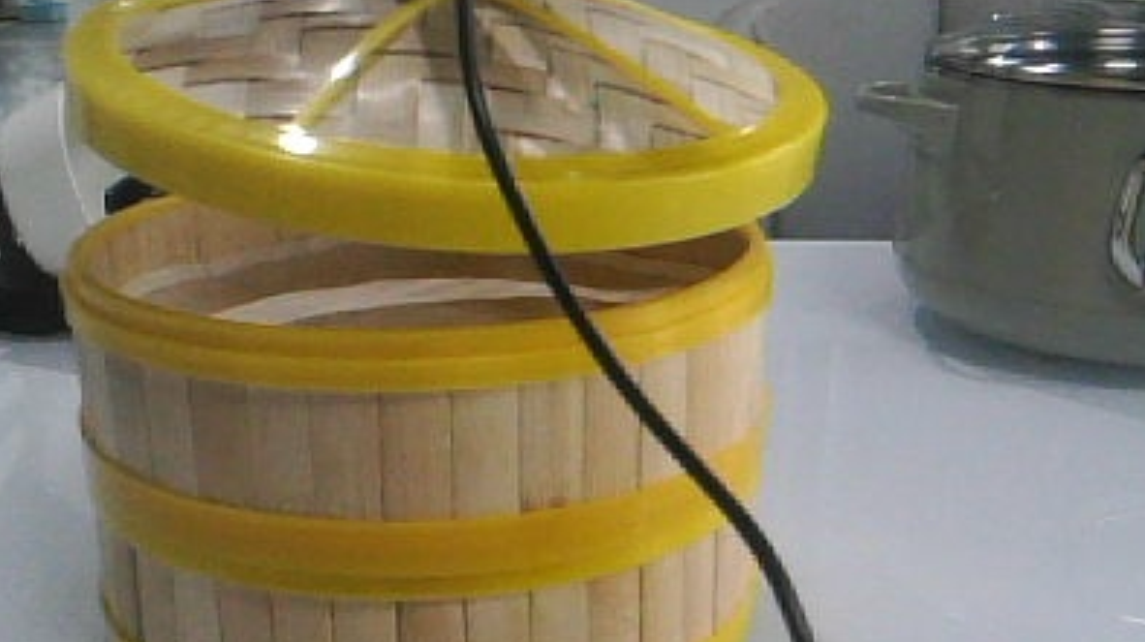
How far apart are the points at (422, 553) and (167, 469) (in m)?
0.075
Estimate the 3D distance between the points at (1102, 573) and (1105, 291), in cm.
19.7
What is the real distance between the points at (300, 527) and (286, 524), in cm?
0.4
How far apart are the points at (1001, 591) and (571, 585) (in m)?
0.193
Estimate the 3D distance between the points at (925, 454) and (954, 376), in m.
0.110
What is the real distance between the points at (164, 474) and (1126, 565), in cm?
34.7
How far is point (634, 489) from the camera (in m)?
0.387
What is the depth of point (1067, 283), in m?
0.667
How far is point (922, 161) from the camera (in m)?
0.720
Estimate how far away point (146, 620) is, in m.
0.421
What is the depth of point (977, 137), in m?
0.688
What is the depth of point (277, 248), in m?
0.536
